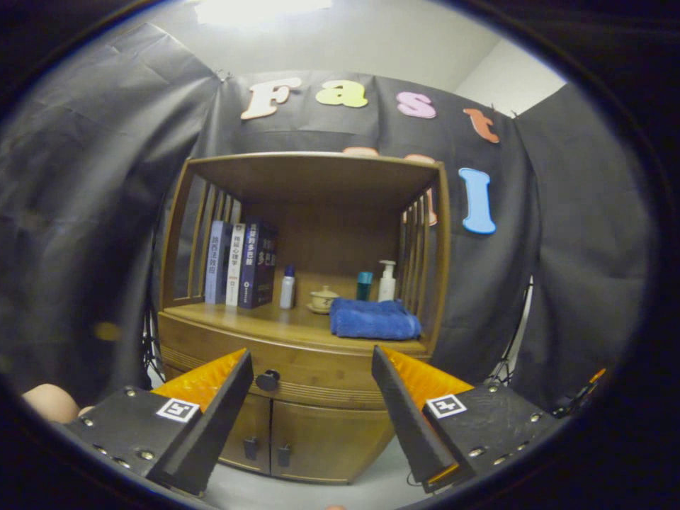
- Compare the depth of the wooden cabinet seen at x=309, y=425 and the pump bottle seen at x=387, y=281; which is closer to the camera?
- the wooden cabinet
- how far is it the folded blue towel seen at x=374, y=319 to the countertop seen at x=273, y=319
Answer in inches.
- approx. 9.1 inches
- What is the distance between the pump bottle seen at x=387, y=281 and the spot at pixel x=244, y=151, measured point to point? Answer in inches.
- approx. 31.1 inches
- Who is nearer to the camera, the dark round knob seen at x=268, y=380 or the small bottle seen at x=287, y=287?
- the dark round knob
- depth check: the folded blue towel seen at x=374, y=319 beyond the spot at pixel x=443, y=334?
- no
- Need to know the nearer one: the lidded cup seen at x=323, y=299 or the spot at pixel x=190, y=131.
- the lidded cup seen at x=323, y=299
